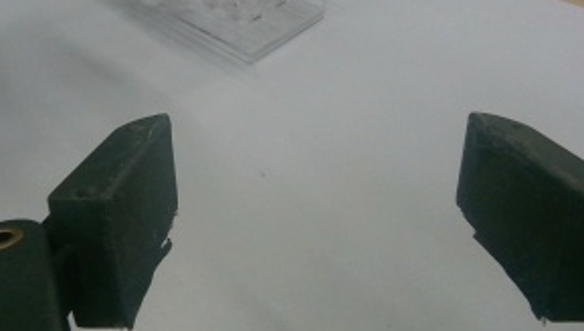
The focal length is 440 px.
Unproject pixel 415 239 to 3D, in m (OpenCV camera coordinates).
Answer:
(0.058, 0.035, 0.209)

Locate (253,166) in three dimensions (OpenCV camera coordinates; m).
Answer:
(-0.021, 0.000, 0.240)

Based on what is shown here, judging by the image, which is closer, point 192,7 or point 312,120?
point 312,120

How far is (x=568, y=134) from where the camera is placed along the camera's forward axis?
0.251 meters

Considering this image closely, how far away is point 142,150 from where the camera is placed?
0.275 ft

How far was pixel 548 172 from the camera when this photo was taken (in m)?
0.075

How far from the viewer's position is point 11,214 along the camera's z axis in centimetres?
22.2

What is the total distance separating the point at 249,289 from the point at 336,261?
0.041 metres

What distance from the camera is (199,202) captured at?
0.738 ft

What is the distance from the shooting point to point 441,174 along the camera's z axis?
9.22 inches

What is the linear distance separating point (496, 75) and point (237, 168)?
18.1 cm

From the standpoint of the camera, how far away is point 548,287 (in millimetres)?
77

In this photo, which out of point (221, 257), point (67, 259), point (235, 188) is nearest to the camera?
point (67, 259)

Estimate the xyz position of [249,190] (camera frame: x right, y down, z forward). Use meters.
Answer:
(-0.022, 0.013, 0.229)

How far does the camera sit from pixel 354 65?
297mm

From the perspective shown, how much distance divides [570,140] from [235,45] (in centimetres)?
22.0

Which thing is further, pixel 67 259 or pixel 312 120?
pixel 312 120

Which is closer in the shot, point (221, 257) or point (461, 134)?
point (221, 257)

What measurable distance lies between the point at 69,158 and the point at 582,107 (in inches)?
11.96

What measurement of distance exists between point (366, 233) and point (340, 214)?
0.016m

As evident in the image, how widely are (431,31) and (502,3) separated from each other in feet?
0.248

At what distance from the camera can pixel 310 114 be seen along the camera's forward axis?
10.52 inches

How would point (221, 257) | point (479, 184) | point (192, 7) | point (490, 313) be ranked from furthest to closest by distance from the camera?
point (192, 7) → point (221, 257) → point (490, 313) → point (479, 184)
